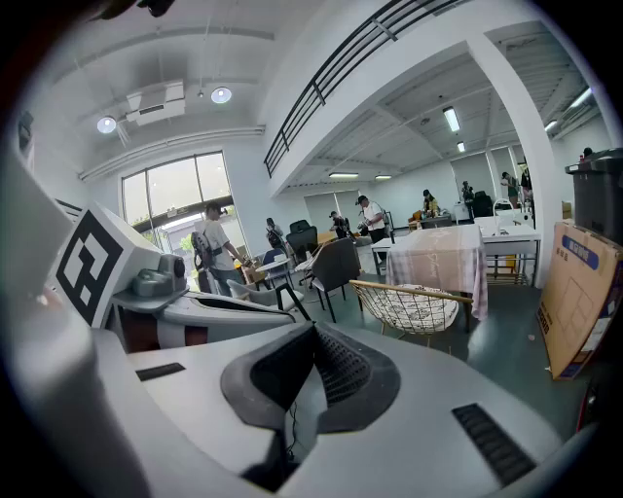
How far is the point at (344,300) from where the picture was taken?
(A) 1.14 m
(B) 1.73 m
-> B
Less than 1 m between the lens and the chair at (414,304)?
(A) Yes
(B) No
-> A
Tell me the distance from the viewpoint to the point at (294,303).
(A) 1.24 m
(B) 2.49 m
-> A
How far does the point at (376,159) sit from the point at (238,134)?
(A) 19.41 m
(B) 4.32 m
(C) 7.13 m
(D) 11.77 m
-> B
How far off is the point at (376,159) from whoever took this picture?
(A) 3.90 m
(B) 1.96 m
-> A
Depth estimate for the point at (382,151), please.
(A) 3.40 m
(B) 5.72 m
(C) 2.02 m
-> A
How far off is the point at (391,177) from whoever took this picture?
(A) 5.40 m
(B) 2.80 m
-> A
How much distance separates the camera from the point at (238,134)?
(A) 7.56 m
(B) 3.54 m
-> B
